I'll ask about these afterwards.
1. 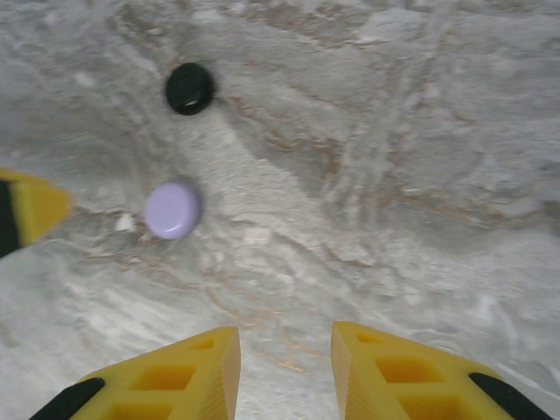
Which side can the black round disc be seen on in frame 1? Left.
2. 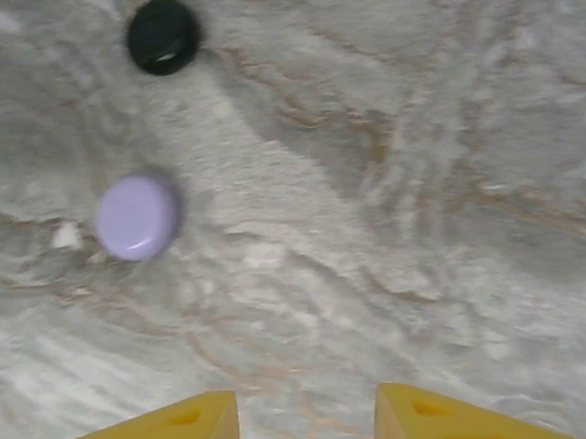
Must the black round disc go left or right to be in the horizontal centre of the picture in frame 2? Right.
